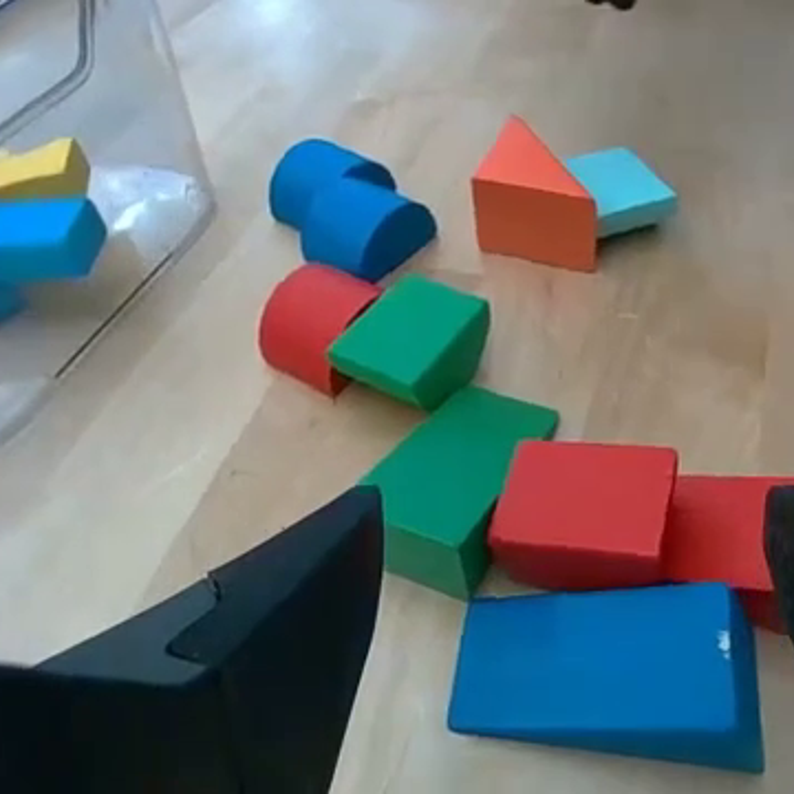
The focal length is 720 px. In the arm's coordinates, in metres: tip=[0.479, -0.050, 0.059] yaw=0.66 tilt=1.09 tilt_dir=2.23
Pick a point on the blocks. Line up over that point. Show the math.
Blocks: at (587, 508)
Where the gripper would land: (556, 654)
Offset right in the image ≈ 0.007 m
Offset up in the image ≈ 0.027 m
Image right, in the arm's axes = (cos(yaw), sin(yaw)) = (cos(0.66), sin(0.66)) = (0.790, 0.613)
Image up, in the arm's axes = (-sin(yaw), cos(yaw)) = (-0.613, 0.790)
Move = offset right · image right + offset up · image up = 0.007 · (0.790, 0.613) + 0.027 · (-0.613, 0.790) = (-0.011, 0.026) m
Goal = tip + move = (0.479, -0.050) + (-0.011, 0.026) = (0.468, -0.024) m
Length of the move = √((-0.011)² + 0.026²) = 0.028 m
Lined up before moving (within 0.02 m)? 0.028 ≥ 0.02, so no
